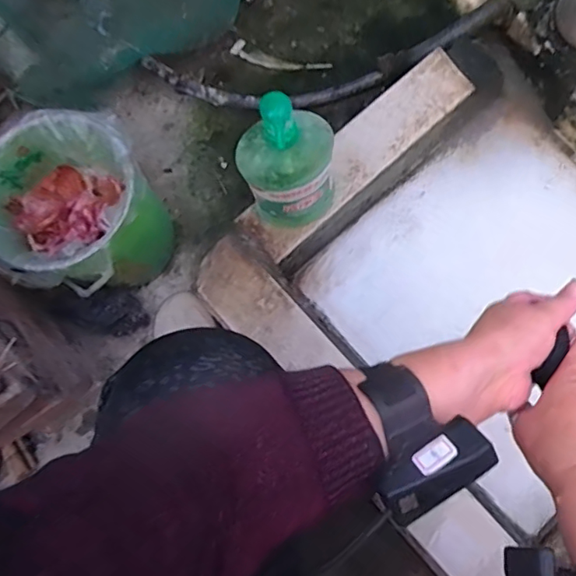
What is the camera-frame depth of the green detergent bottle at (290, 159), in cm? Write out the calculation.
Opposite edges: (283, 93), (283, 227)
Actual span across the view ≈ 16.7 cm
Span in pixels = 227 − 93 = 134 px
Focal length ≈ 530 px
Depth = focal length × actual span / span in pixels = 530 × 16.7 / 134 = 66.1 cm
